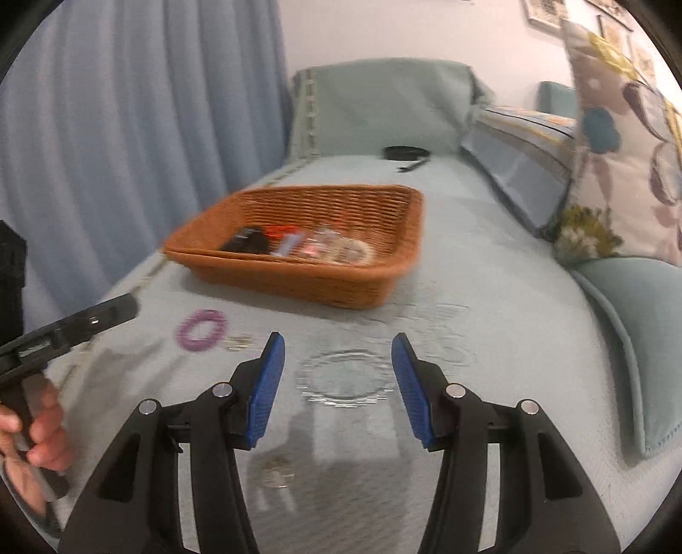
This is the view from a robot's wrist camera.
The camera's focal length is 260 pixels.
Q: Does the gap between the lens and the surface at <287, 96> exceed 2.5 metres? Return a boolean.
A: False
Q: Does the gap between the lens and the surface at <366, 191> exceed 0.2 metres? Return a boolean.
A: True
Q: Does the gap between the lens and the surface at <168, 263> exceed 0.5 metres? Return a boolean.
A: False
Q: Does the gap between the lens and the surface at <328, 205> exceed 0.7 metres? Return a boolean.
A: False
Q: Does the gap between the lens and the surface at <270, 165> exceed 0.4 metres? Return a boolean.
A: True
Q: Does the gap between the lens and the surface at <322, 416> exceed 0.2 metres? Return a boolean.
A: False
